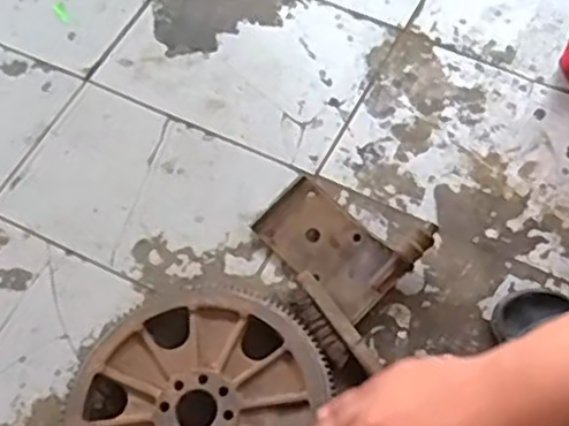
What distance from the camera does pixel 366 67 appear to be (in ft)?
3.61

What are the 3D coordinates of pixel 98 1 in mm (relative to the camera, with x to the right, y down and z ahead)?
(-290, -329, 1184)

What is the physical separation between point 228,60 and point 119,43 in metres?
0.17

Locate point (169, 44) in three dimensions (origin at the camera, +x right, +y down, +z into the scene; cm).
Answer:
(-17.3, -25.5, 113.9)

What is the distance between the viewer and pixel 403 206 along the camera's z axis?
3.263ft

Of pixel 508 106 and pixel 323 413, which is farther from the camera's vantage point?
pixel 508 106

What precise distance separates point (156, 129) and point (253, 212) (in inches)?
7.80

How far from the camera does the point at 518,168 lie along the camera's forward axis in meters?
1.01

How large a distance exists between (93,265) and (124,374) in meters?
0.18

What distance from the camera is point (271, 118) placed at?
3.519ft

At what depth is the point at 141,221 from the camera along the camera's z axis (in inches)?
39.74

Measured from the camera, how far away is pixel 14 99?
1109 mm

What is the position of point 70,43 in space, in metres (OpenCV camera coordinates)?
(-0.322, -0.256, 1.145)

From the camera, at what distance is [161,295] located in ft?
3.13

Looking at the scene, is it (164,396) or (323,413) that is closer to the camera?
(323,413)

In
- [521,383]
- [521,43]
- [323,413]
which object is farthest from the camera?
[521,43]

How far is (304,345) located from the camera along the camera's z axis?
34.45 inches

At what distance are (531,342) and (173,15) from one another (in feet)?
2.88

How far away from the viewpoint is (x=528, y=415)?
0.43 metres

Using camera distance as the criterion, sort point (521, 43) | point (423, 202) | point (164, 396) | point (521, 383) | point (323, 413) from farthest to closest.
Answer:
point (521, 43)
point (423, 202)
point (164, 396)
point (323, 413)
point (521, 383)

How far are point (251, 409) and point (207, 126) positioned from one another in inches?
16.83

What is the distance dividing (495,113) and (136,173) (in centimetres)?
51.6
